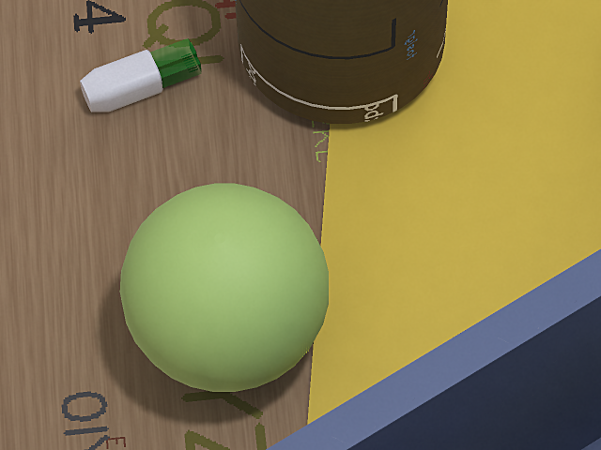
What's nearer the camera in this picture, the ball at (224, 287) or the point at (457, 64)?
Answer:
ball at (224, 287)
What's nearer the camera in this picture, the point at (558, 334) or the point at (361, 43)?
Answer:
point at (558, 334)
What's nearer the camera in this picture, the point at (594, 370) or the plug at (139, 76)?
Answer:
point at (594, 370)
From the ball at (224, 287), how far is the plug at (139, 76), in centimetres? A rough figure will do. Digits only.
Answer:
12
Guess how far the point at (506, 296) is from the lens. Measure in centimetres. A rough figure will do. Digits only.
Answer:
77
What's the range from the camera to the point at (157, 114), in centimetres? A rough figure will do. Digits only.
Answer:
81
